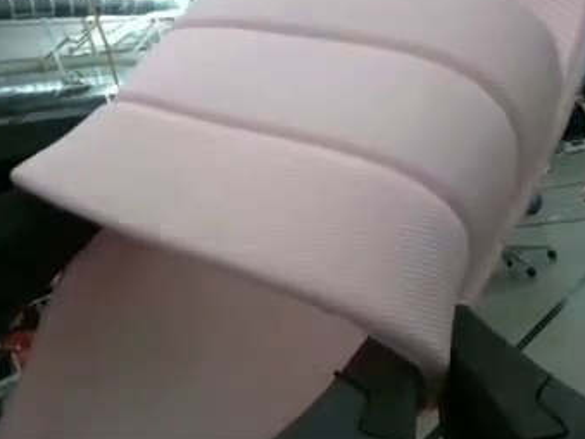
[request] how far is the spot at <106, 303> from the strap at <335, 161> in real life
[A] 16.1 cm
[B] 7.4 cm
[reply] [B] 7.4 cm
[request] Is the spot at <12, 146> or the strap at <335, 161> the nearer one?
[A] the spot at <12, 146>
[B] the strap at <335, 161>
[reply] [B] the strap at <335, 161>
[request] So is the spot at <145, 375> further from the camera than 10 cm, would you say?
[A] Yes
[B] No
[reply] [A] Yes
[request] how far apart the spot at <90, 128> and the spot at <12, 146>
In centimetres, please.
[reply] 1.8 cm
[request] Depth reading at the spot at <309, 75>?
[A] 11.0 cm
[B] 6.1 cm
[reply] [A] 11.0 cm
[request] Quick one: depth of the spot at <106, 303>?
[A] 1.4 cm
[B] 14.3 cm
[C] 6.6 cm
[D] 3.1 cm
[reply] [B] 14.3 cm
[request] dist the spot at <61, 341> to the spot at <145, 375>?
[A] 0.6 cm
[B] 2.2 cm
[C] 0.3 cm
[D] 1.2 cm
[reply] [B] 2.2 cm
[request] How distant is the spot at <309, 75> from the spot at <78, 324>?
[A] 4.6 cm
[B] 8.4 cm
[C] 15.4 cm
[reply] [B] 8.4 cm
